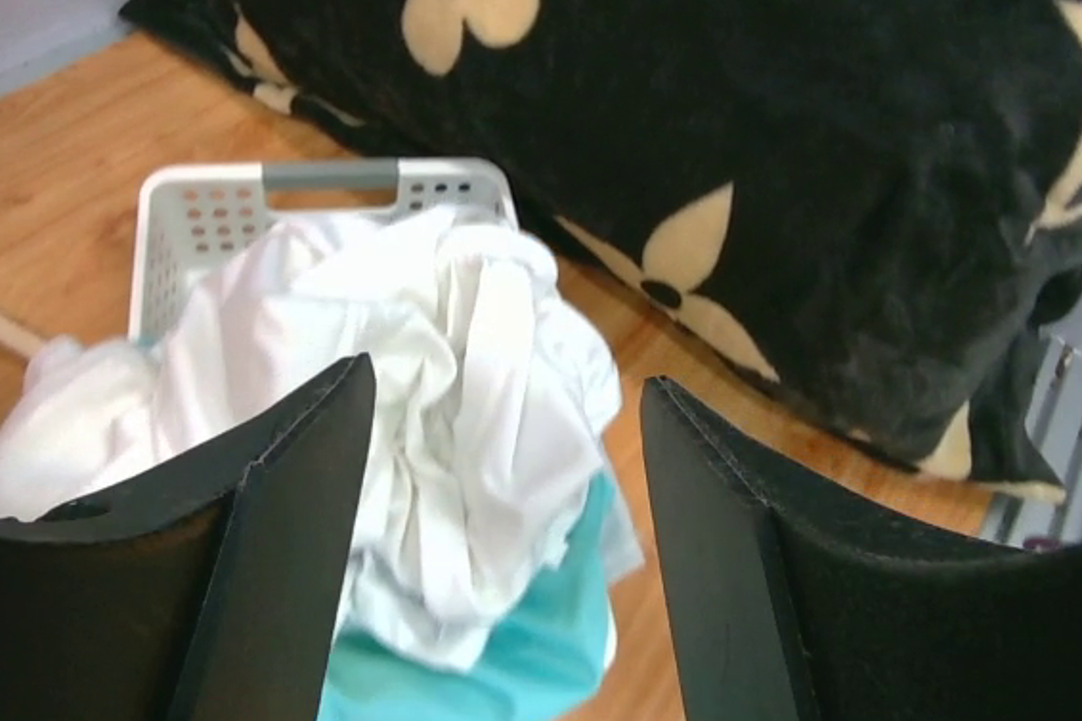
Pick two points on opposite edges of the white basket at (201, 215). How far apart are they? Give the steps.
True span: about 19.0 cm
Edge pixels: (135, 262), (455, 159)
Apparent span = sqrt((455 - 135)^2 + (262 - 159)^2) = 336 px
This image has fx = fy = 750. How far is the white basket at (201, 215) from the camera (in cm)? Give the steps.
Distance from the camera = focal length * true span / apparent span = 750 * 19.0 / 336 = 42.4 cm
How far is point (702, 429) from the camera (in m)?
0.109
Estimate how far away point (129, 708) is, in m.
0.063
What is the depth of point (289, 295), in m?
0.268
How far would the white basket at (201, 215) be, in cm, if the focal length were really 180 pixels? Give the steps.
Distance from the camera = focal length * true span / apparent span = 180 * 19.0 / 336 = 10.2 cm
